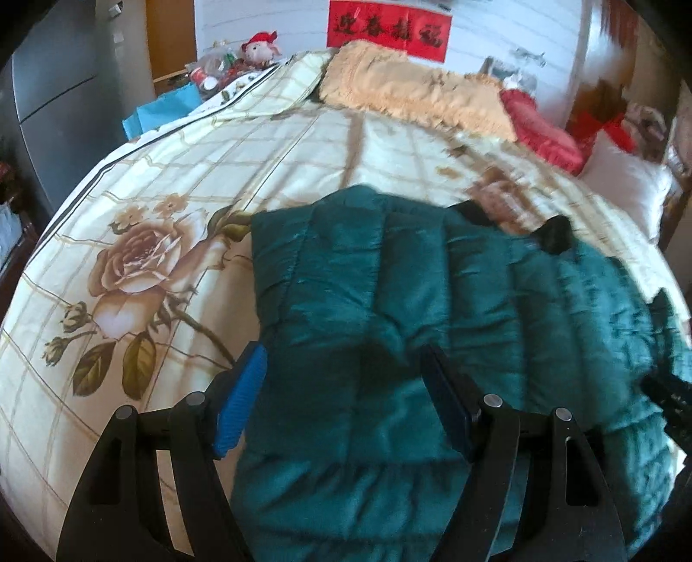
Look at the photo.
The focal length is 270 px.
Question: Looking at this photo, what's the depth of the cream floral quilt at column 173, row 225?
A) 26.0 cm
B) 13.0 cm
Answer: A

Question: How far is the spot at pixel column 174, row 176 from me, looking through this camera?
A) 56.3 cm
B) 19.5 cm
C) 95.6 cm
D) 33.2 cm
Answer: D

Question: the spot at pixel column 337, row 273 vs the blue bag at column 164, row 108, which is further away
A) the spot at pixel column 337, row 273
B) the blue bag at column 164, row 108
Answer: B

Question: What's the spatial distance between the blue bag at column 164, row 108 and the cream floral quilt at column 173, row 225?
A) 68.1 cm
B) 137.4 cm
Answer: A

